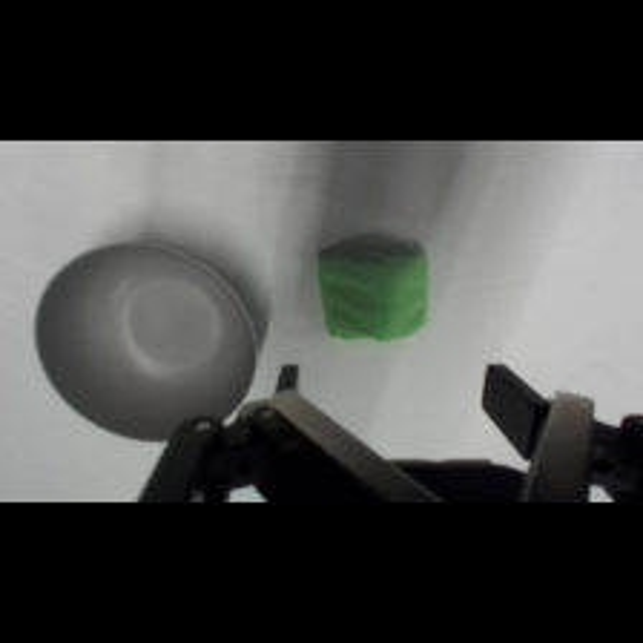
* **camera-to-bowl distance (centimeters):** 34.4
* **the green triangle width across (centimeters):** 9.8
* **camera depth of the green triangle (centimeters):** 29.5
